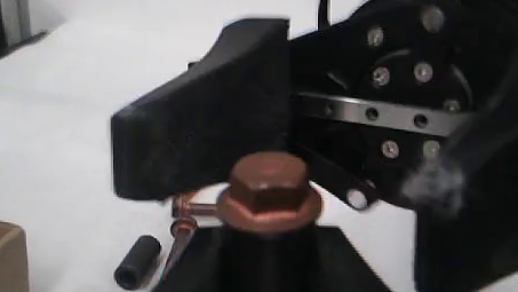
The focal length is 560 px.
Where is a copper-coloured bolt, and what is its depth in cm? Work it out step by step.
Pixel: (268, 199)
Edges: (222, 193), (317, 193)
Size in the image = 317 - 222 = 95 px
True size ≈ 1.9 cm
Distance = focal length · true size / size in the image = 560 · 1.9 / 95 = 11.2 cm
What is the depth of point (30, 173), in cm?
45.8
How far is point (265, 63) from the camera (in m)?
0.173
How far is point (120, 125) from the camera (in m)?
0.131
